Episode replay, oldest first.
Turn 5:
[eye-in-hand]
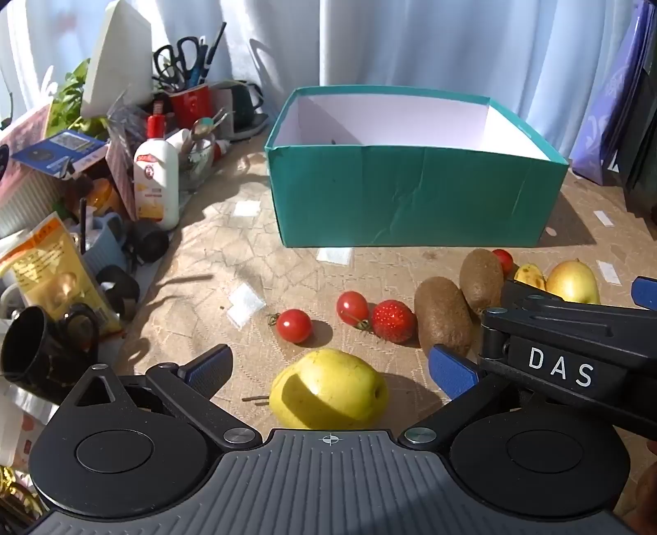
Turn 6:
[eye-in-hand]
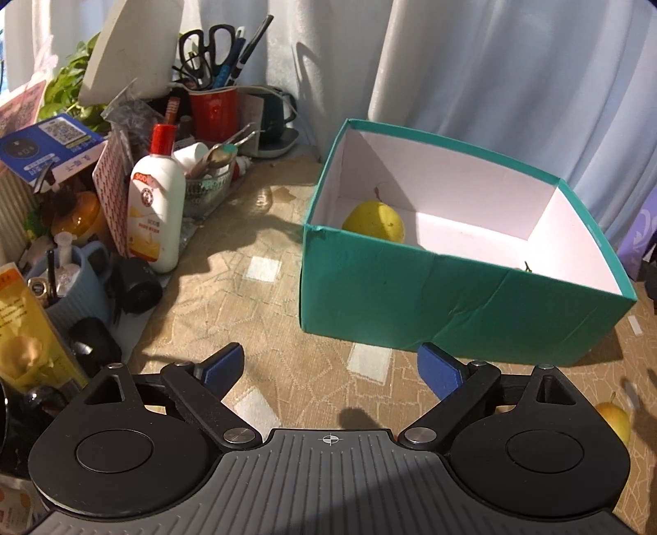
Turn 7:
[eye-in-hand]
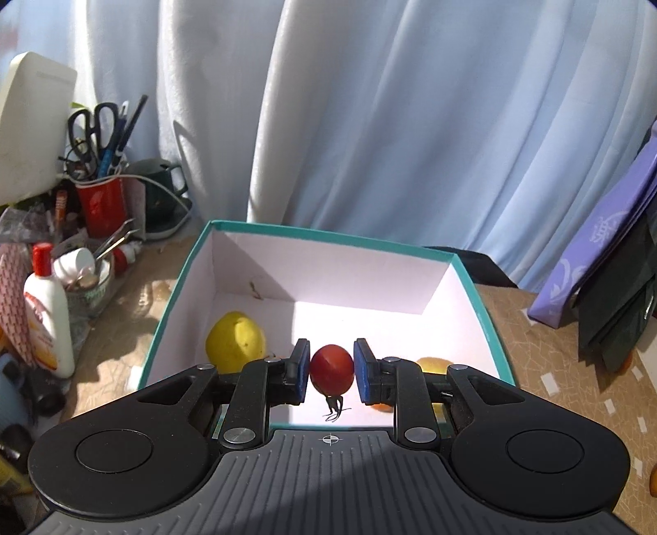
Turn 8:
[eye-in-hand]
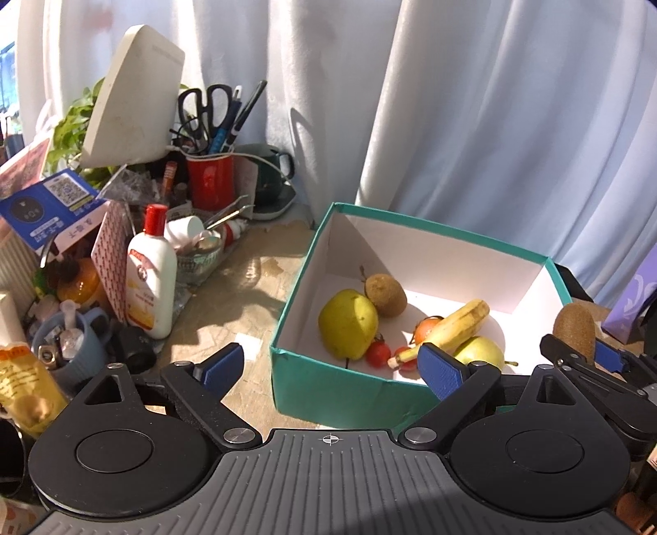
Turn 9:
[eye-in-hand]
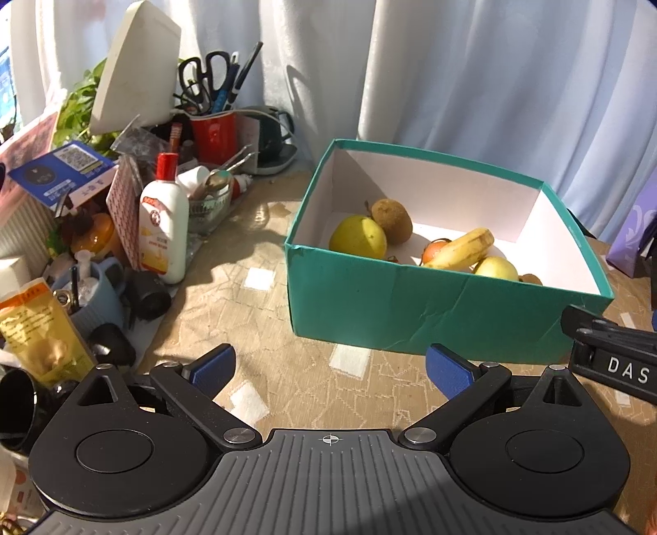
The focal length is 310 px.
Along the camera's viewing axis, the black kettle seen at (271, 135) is 51.9 centimetres out.
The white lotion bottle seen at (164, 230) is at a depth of 30.9 centimetres.
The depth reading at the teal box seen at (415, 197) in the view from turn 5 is 26.3 centimetres.
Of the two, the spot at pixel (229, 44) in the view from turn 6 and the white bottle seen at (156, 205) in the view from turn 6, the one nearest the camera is the white bottle seen at (156, 205) in the view from turn 6.
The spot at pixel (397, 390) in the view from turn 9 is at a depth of 25.0 centimetres.
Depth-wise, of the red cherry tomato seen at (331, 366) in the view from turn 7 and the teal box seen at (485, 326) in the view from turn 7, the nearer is the red cherry tomato.
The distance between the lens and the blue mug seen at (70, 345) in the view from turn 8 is 22.2 centimetres.
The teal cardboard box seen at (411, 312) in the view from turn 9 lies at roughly 22.9 centimetres from the camera.
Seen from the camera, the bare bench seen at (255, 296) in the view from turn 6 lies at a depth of 27.4 centimetres.
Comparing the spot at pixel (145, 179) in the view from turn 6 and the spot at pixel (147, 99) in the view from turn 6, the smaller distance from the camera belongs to the spot at pixel (145, 179) in the view from turn 6.
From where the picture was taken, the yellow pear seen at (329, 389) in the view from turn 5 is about 14.0 centimetres away.
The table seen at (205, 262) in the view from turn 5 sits 30.0 centimetres from the camera.
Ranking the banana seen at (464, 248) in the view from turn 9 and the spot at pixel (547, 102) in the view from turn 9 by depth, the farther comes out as the spot at pixel (547, 102) in the view from turn 9.
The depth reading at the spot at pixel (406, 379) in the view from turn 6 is 23.1 centimetres.
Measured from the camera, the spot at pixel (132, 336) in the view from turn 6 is 24.6 centimetres away.
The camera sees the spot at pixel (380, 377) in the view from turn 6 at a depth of 23.1 centimetres.
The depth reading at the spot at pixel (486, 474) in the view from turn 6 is 4.6 centimetres.
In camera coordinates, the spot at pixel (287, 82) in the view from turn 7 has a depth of 33.4 centimetres.
